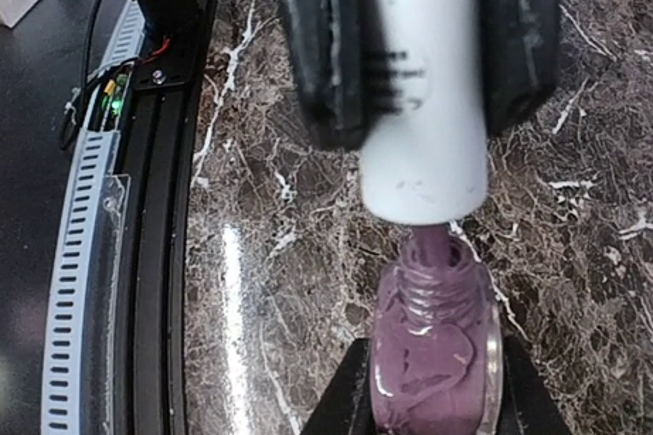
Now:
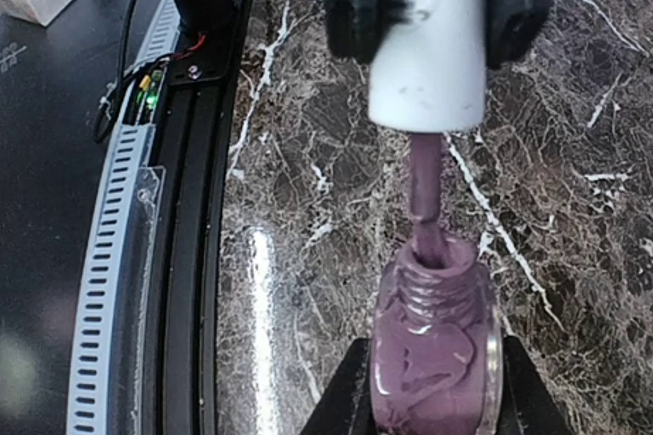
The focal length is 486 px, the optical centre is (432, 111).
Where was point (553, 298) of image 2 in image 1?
[516, 307]
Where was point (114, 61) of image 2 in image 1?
[78, 65]
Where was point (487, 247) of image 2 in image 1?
hidden
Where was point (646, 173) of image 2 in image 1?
[611, 180]
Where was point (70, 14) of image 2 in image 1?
[35, 15]
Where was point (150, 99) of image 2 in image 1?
[115, 104]
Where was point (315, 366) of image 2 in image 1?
[281, 376]
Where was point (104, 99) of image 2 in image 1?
[69, 105]
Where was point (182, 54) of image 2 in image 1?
[146, 58]
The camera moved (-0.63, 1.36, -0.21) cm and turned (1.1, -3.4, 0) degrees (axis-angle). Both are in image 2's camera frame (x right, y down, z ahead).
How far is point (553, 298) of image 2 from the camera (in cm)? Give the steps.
Same point in image 1: (516, 307)
Lens distortion: too large to triangulate
Estimated depth ≈ 32.2 cm
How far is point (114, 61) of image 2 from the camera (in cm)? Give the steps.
Same point in image 1: (78, 65)
Lens distortion: too large to triangulate
Estimated depth ≈ 47.0 cm
